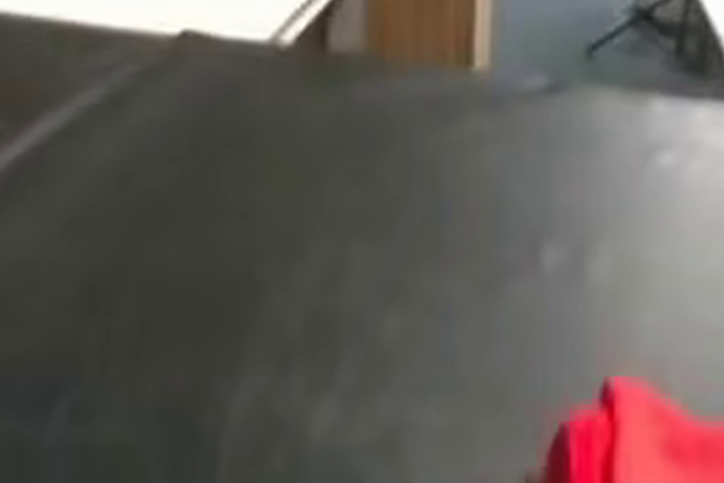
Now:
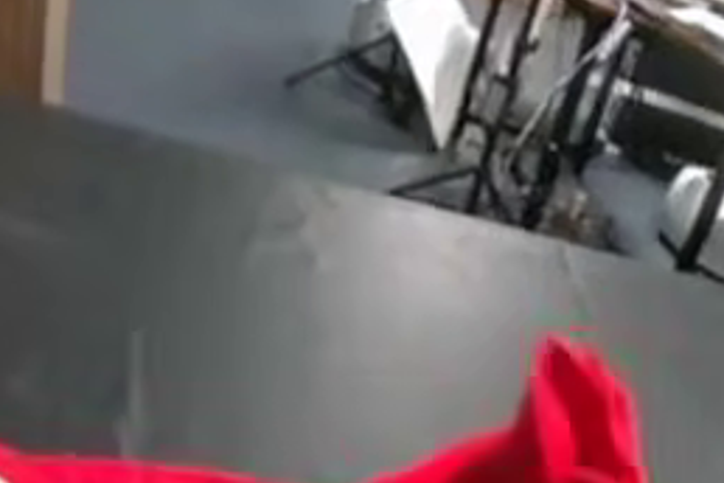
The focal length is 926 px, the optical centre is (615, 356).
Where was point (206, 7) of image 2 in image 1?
out of view
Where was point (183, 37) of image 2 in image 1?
[492, 26]
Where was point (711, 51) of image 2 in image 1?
out of view
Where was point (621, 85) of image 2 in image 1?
out of view
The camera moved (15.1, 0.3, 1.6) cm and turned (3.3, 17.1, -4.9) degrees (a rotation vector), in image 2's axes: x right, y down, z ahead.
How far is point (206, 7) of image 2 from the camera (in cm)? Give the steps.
In image 1: out of view, so can't triangulate
Estimated depth ≈ 356.9 cm
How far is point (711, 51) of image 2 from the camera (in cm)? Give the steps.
In image 1: out of view, so can't triangulate
Estimated depth ≈ 191.0 cm
